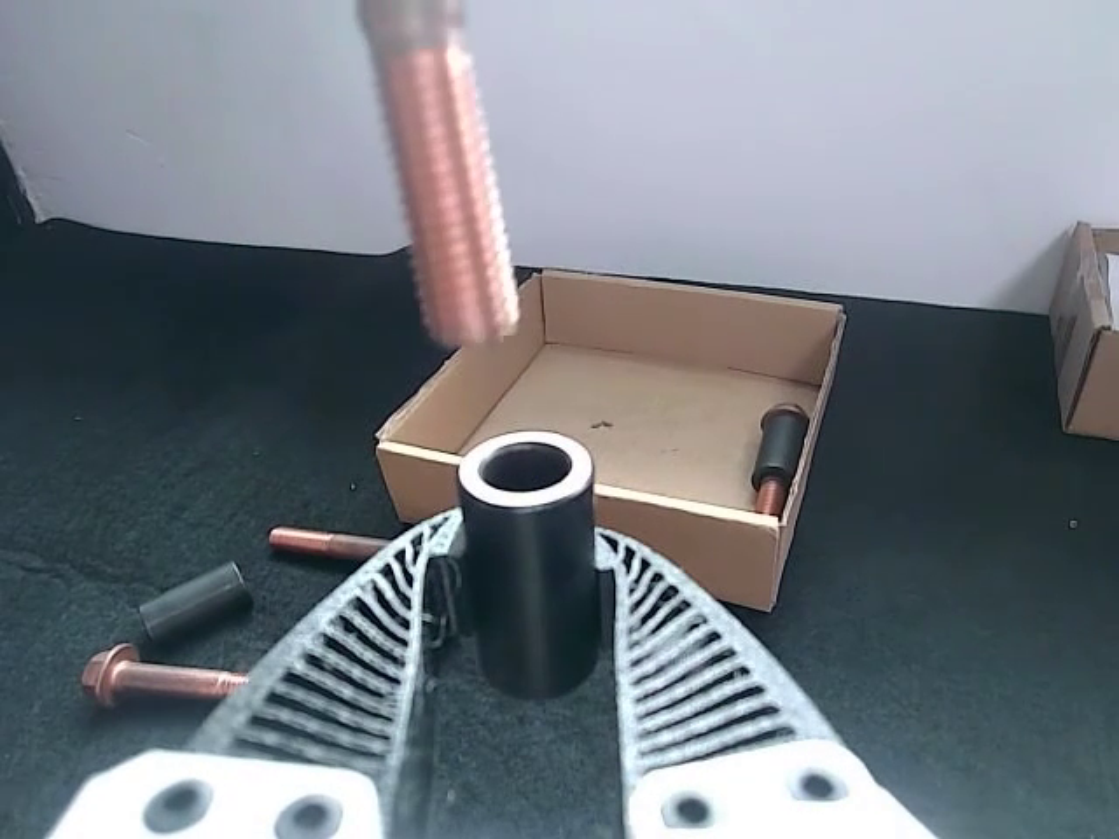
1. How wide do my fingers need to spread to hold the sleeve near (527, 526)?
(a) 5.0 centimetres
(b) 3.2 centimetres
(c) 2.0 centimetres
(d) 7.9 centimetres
c
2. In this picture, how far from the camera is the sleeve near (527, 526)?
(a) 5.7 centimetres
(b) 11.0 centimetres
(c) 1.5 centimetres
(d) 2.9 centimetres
b
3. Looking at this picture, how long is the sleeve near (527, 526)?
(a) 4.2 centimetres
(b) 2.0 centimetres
a
